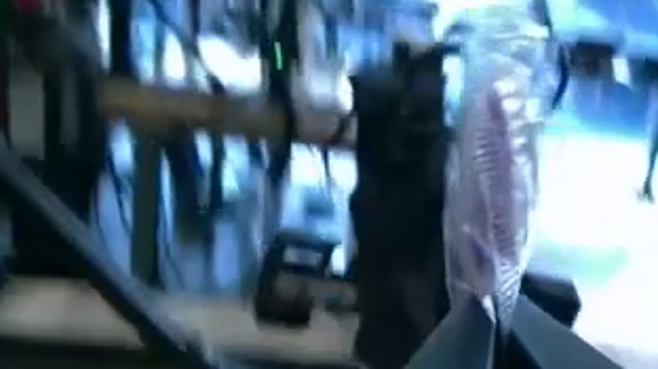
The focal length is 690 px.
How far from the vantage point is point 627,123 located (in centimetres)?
383.2

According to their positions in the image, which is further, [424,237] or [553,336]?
[424,237]

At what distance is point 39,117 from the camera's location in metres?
1.638

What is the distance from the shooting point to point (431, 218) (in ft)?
1.298

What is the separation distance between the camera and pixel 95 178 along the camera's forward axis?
1712 mm

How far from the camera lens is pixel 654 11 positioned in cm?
382.0

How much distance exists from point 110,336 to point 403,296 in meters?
0.348

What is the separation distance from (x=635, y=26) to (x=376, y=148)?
3976 millimetres

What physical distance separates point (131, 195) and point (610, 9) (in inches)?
125.69

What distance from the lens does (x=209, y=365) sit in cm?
54.6

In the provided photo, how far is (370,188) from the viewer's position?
0.419 meters

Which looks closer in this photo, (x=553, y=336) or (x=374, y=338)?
(x=553, y=336)

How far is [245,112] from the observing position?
146.9cm

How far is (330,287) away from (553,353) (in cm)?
30.9

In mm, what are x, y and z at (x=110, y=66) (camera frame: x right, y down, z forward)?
(-489, -269, 1681)

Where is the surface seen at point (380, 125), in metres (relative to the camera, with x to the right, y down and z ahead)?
(0.032, -0.035, 0.416)

